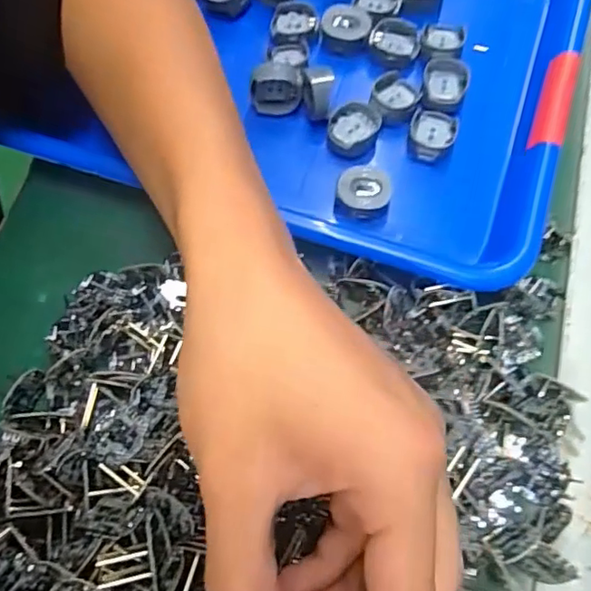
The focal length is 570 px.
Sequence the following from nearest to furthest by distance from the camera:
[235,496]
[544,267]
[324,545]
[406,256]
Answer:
[235,496], [324,545], [406,256], [544,267]

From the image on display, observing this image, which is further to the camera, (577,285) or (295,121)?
(295,121)

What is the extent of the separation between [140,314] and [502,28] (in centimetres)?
30.2

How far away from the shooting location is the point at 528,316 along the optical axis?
0.937 ft

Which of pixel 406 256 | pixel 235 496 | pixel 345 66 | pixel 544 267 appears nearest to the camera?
pixel 235 496

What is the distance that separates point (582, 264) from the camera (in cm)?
29.9

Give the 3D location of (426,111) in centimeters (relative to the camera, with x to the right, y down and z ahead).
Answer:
(7.3, -10.2, 31.9)

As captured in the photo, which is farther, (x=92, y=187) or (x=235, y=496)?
(x=92, y=187)

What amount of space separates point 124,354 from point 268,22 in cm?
21.7

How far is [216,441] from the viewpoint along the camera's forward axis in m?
0.158

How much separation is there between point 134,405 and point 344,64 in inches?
9.13

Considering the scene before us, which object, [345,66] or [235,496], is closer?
[235,496]

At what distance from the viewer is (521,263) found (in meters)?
0.271

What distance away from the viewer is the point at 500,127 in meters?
0.422

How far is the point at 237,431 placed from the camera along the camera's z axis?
155 mm

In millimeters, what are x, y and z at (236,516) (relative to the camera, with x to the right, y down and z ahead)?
(-16, 60, 156)

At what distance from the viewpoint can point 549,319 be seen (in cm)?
28.7

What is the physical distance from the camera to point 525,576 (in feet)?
0.809

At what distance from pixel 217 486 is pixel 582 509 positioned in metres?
0.185

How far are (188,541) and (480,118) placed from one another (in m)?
0.352

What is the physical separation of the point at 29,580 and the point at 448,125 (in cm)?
29.2

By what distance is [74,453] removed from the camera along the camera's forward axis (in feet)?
0.799

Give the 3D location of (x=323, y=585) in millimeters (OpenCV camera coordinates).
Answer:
(9, 95, 188)
